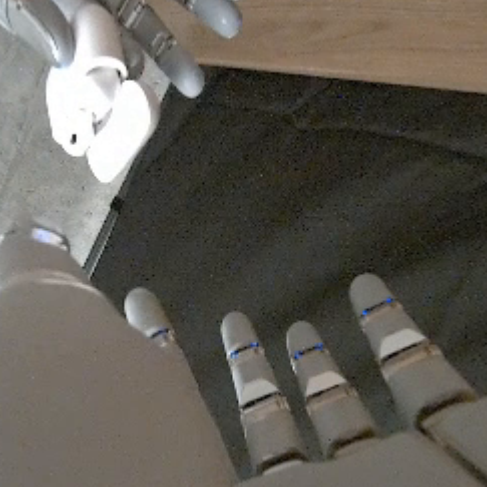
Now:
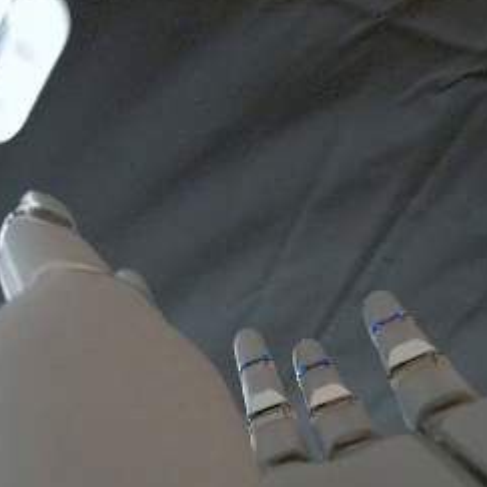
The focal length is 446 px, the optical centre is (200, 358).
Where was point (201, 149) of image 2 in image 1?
[313, 290]
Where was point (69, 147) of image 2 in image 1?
[184, 290]
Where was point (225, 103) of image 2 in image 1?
[340, 248]
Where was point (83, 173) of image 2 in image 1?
[194, 312]
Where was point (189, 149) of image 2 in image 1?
[300, 290]
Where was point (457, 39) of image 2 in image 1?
out of view
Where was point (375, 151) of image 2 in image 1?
out of view
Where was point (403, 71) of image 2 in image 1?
out of view
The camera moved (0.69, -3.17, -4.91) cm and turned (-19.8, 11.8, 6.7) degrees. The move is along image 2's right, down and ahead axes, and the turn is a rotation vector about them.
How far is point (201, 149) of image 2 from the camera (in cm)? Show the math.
Same point in image 1: (313, 290)
Lens distortion: small, but non-square pixels can throw off triangulation
Depth by eye ~ 54.7 cm
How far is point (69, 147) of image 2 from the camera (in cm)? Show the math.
Same point in image 1: (184, 290)
Lens distortion: small, but non-square pixels can throw off triangulation
Depth by eye ~ 66.3 cm
